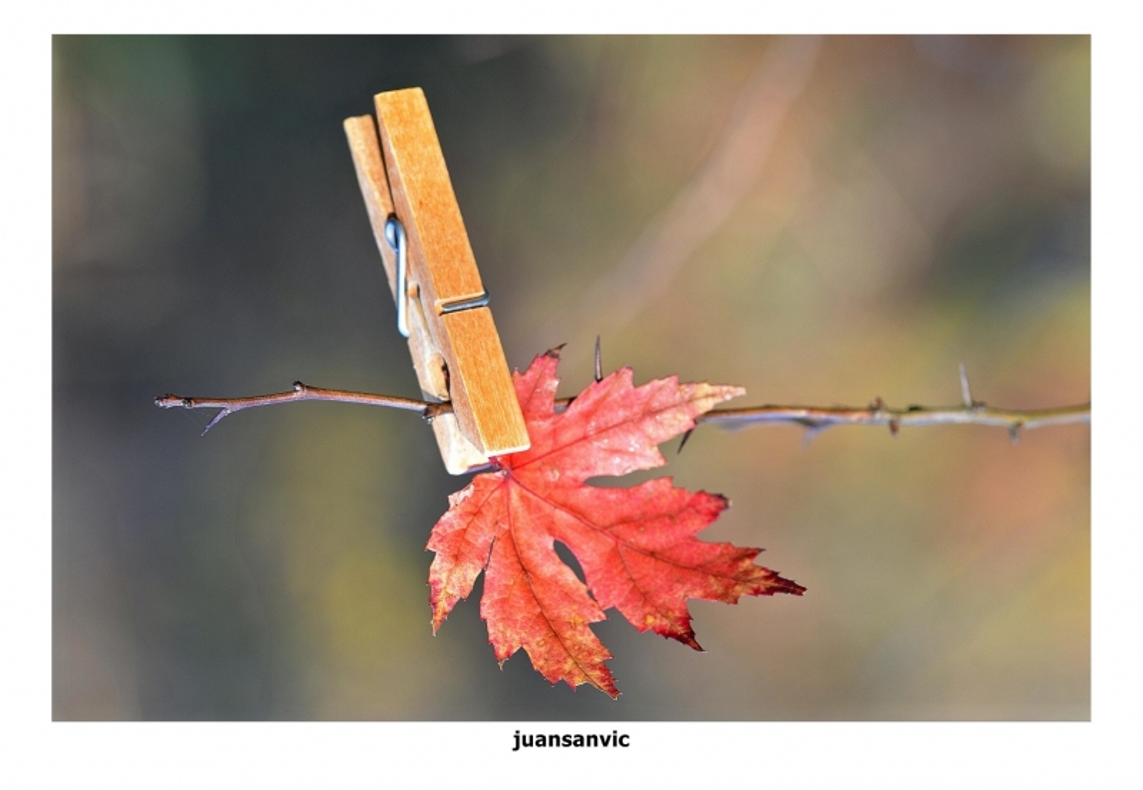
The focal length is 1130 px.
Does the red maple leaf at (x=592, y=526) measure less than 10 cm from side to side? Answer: Yes
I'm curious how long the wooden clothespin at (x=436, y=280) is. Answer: 7.0 cm
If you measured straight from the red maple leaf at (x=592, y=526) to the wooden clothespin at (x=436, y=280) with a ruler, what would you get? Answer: 5.4 cm
